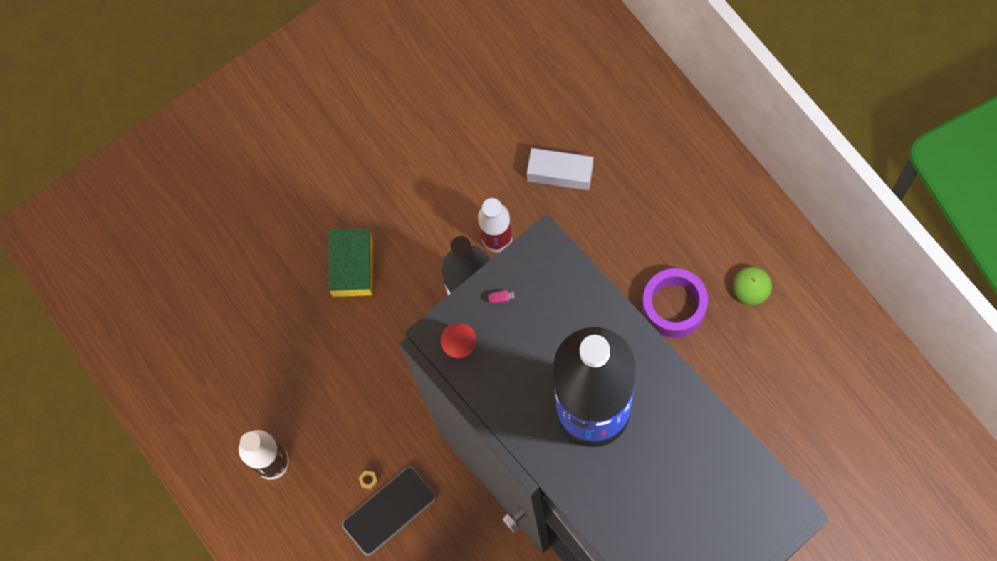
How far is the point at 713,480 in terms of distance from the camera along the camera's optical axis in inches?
75.05

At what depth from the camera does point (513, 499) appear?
2.206 metres

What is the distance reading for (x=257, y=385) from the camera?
2.590m

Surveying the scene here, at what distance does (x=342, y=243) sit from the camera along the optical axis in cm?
260.8

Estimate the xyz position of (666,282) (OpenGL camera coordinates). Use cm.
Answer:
(27.0, -0.4, -258.4)

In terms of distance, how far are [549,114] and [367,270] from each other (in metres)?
0.409

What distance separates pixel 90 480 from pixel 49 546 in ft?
0.522

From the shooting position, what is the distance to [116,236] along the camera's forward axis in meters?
2.675

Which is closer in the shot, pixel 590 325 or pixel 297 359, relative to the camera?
pixel 590 325

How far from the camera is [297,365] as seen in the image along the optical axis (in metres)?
2.596

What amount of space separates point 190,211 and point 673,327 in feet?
2.705

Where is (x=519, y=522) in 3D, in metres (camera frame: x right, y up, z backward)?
(0.032, -0.368, -2.439)

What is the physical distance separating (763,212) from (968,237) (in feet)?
1.915

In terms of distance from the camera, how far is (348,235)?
8.568 feet

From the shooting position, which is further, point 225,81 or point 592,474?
point 225,81

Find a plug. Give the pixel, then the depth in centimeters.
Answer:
(500, 297), 197.5 centimeters

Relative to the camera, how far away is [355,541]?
2.503 m

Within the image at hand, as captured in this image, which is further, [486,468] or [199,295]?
[199,295]
